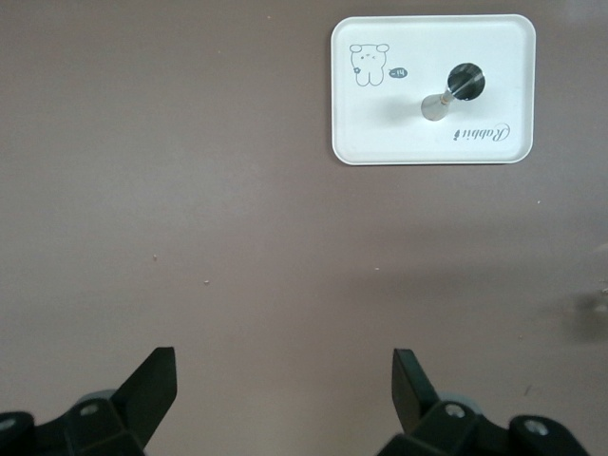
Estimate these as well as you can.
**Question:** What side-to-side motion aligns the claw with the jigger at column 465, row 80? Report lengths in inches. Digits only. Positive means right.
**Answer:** 8

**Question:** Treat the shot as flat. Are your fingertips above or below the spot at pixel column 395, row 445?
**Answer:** above

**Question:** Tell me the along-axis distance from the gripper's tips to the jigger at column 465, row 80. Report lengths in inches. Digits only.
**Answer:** 12

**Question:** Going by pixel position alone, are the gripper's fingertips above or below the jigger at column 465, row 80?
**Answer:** below

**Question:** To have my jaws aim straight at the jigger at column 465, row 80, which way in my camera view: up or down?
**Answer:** up

